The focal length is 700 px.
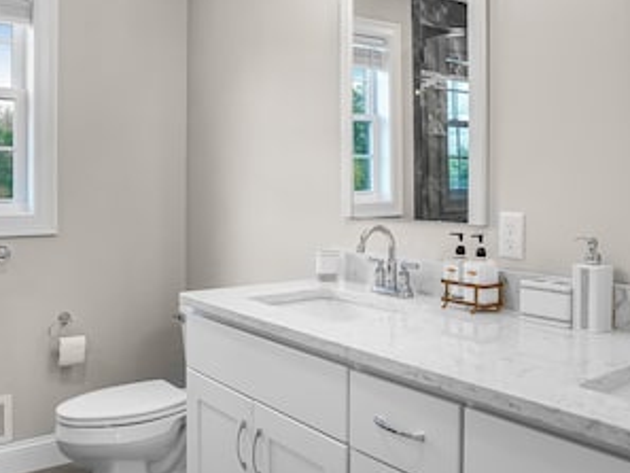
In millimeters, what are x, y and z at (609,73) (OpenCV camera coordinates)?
(725, -401, 1680)

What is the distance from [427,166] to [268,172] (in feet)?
3.13

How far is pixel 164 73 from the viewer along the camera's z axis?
3480 mm

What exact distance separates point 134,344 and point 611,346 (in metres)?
2.49

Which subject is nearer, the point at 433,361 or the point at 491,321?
the point at 433,361

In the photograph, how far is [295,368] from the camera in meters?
1.73

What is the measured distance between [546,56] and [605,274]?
0.60m

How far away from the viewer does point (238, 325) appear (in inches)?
77.5

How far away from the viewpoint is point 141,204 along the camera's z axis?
345 cm

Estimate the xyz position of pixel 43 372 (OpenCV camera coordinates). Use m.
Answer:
(-1.21, 0.60, 3.22)

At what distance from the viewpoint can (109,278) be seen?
3.37 metres

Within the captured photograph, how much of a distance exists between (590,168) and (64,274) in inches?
94.2

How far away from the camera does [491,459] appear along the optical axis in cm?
124

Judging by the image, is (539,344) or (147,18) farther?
(147,18)

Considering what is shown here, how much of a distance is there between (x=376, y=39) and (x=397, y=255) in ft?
2.45

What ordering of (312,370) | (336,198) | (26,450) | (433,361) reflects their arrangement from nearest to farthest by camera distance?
1. (433,361)
2. (312,370)
3. (336,198)
4. (26,450)

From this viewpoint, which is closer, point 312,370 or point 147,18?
point 312,370

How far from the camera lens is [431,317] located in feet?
6.13

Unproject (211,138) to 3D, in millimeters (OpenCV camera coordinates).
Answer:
(-495, -471, 3371)

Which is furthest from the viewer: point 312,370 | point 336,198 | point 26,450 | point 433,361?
point 26,450

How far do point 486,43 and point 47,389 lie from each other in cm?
244

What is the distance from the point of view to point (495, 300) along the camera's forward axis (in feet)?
6.26

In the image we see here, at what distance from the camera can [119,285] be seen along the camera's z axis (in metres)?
3.41
